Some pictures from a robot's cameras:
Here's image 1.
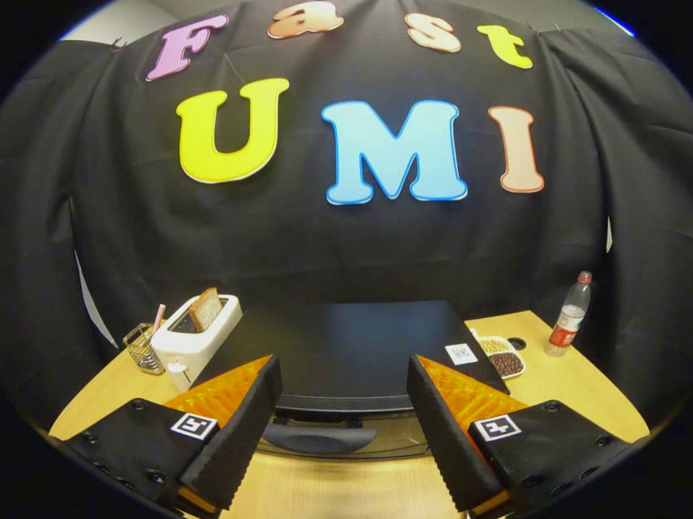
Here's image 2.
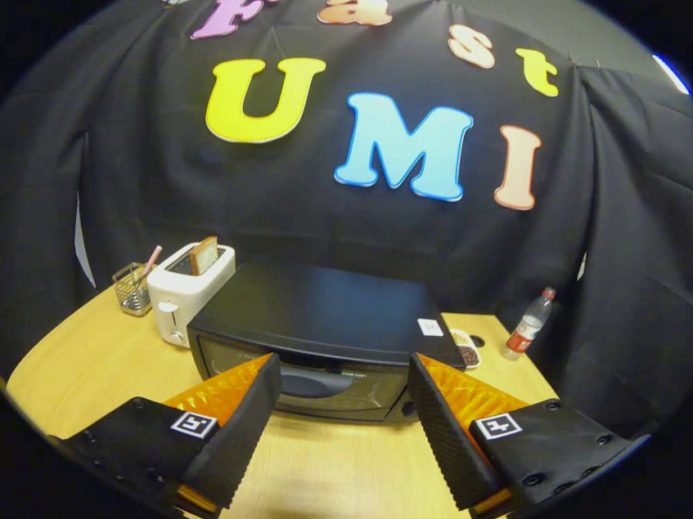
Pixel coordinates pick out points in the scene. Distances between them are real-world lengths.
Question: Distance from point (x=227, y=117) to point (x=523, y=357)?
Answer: approx 110.9 cm

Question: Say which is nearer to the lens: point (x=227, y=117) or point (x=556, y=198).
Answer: point (x=227, y=117)

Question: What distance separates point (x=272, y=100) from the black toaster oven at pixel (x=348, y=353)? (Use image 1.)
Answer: About 63.6 cm.

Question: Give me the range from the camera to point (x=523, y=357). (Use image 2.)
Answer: Point (x=523, y=357) sits about 54.1 cm away.

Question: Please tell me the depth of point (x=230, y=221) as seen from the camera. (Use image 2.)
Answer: Depth: 69.6 cm.

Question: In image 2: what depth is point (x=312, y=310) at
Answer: Roughly 33.1 cm.

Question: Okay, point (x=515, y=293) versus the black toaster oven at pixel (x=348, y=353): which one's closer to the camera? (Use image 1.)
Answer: The closer one is the black toaster oven at pixel (x=348, y=353).

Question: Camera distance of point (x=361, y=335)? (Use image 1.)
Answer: Looks like 33.5 cm.

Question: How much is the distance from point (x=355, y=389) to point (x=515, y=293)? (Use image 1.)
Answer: They're about 69.7 cm apart.

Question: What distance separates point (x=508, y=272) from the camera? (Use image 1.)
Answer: Roughly 67.6 cm from the viewpoint.

